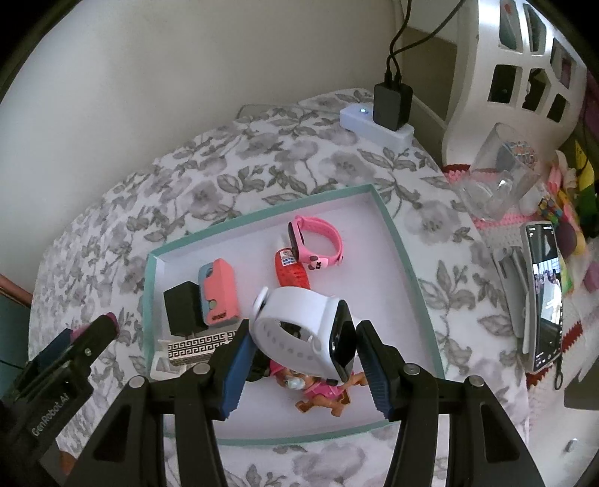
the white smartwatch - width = 5.1 centimetres
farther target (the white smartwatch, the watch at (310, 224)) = The watch
